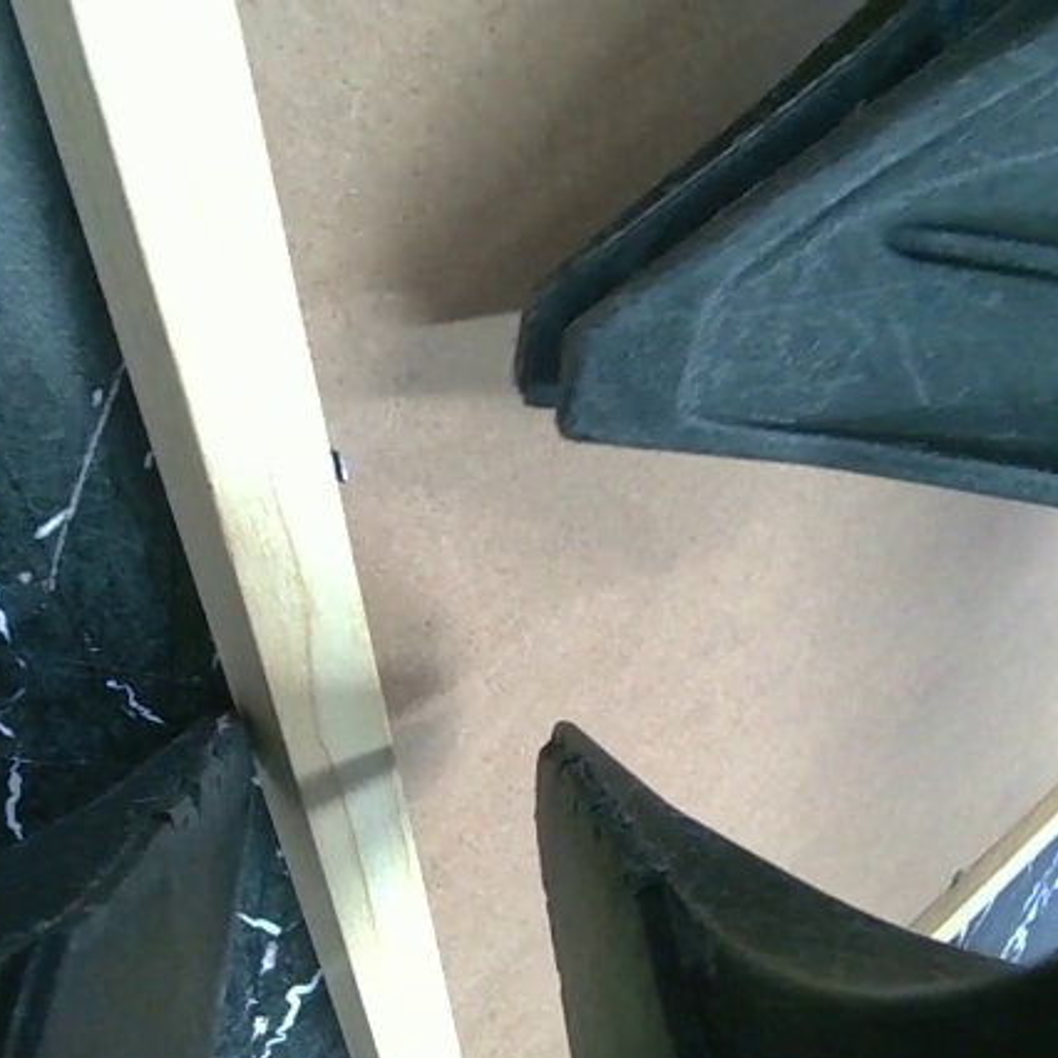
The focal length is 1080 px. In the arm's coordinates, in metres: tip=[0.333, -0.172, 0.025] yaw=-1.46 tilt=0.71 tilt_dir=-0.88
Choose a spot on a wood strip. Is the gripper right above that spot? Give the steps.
Wood strip: pixel (140, 63)
Going straight down, the gripper lands at: (372, 723)
Offset right in the image ≈ -0.026 m
Offset up in the image ≈ 0.083 m
Image right, in the arm's axes = (cos(yaw), sin(yaw)) = (cos(-1.46), sin(-1.46)) = (0.111, -0.994)
Image up, in the arm's axes = (-sin(yaw), cos(yaw)) = (0.994, 0.111)
Move = offset right * image right + offset up * image up = -0.026 * (0.111, -0.994) + 0.083 * (0.994, 0.111) = (0.080, 0.035) m
Goal = tip + move = (0.333, -0.172) + (0.080, 0.035) = (0.413, -0.137) m
Distance to move = sqrt(0.080^2 + 0.035^2) = 0.087 m
Lined up (within 0.02 m)? 0.087 >= 0.02, so no
